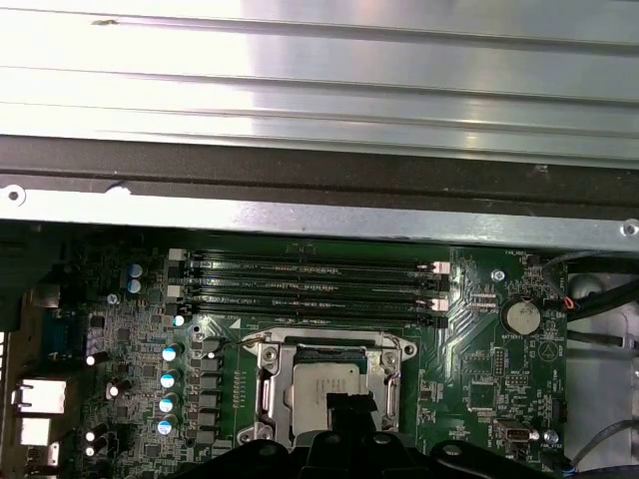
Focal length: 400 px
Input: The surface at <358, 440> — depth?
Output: 11.1 centimeters
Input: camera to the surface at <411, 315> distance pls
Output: 23.2 centimeters
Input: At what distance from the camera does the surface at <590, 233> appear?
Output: 8.9 centimeters
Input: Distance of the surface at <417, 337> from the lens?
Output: 23.5 centimeters
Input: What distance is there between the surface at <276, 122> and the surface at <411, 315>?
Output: 15.5 centimeters
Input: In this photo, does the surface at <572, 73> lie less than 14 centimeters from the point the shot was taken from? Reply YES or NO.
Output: NO
